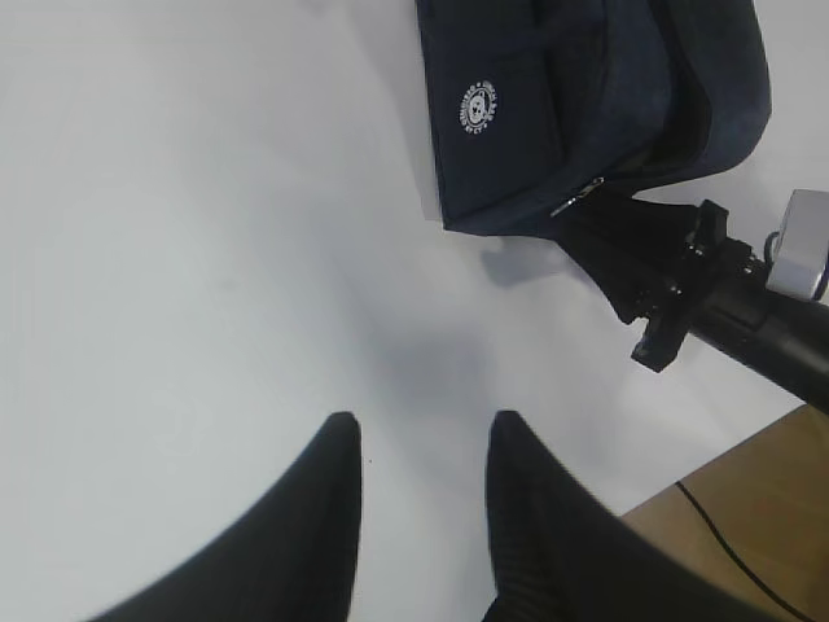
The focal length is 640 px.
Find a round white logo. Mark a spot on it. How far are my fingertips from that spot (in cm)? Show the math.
Where the fingertips would meet: pixel (429, 478), depth ≈ 12.0 cm
Round white logo: pixel (478, 104), depth ≈ 38.6 cm
Ahead = object depth − fingertip depth = 38.6 − 12.0 = 26.6 cm
Right of the fingertips ≈ 3.6 cm
Down from the fingertips ≈ -14.7 cm
Distance = √(ahead² + right² + down²) = √(26.6² + 3.6² + (-14.7)²) = 30.6 cm
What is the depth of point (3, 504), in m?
0.371
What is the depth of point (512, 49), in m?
0.354
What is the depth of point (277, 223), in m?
0.444
